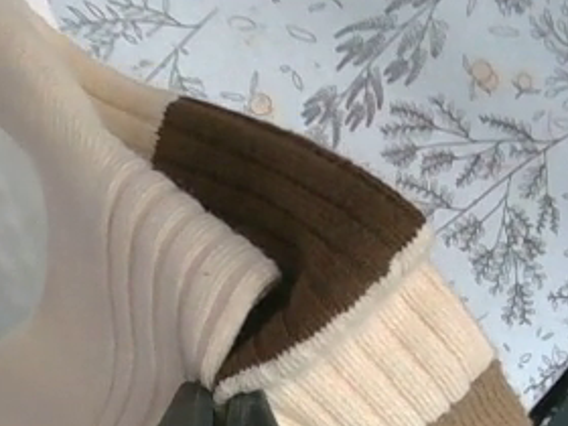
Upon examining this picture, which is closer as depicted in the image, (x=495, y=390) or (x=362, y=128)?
(x=495, y=390)

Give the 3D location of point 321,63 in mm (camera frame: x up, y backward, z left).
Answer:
(59, -360, -15)

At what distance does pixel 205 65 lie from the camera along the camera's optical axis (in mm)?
346

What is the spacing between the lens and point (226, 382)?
13.2 centimetres

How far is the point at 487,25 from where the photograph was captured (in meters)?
0.385

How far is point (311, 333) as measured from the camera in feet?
0.437

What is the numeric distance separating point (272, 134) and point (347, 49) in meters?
0.225

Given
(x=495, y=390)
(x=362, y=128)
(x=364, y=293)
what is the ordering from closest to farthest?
(x=364, y=293) → (x=495, y=390) → (x=362, y=128)

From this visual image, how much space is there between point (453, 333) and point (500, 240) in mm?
220

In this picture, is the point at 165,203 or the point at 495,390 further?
the point at 495,390

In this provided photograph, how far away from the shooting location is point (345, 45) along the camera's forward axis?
36.5 centimetres

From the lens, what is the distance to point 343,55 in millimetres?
364

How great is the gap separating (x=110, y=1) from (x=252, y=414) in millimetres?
252

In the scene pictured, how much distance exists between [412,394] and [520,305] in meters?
0.225

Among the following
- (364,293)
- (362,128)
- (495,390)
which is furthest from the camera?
(362,128)

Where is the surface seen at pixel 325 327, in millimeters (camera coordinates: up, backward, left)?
(-18, -133, -6)

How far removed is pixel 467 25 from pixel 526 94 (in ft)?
0.128

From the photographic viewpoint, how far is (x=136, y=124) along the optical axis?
0.500 ft

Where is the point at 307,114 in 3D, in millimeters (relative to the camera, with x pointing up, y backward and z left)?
(39, -355, -9)

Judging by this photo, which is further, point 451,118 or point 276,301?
point 451,118

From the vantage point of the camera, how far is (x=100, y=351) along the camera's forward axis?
142mm

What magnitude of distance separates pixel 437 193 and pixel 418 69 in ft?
0.171

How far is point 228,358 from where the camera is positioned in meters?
0.135
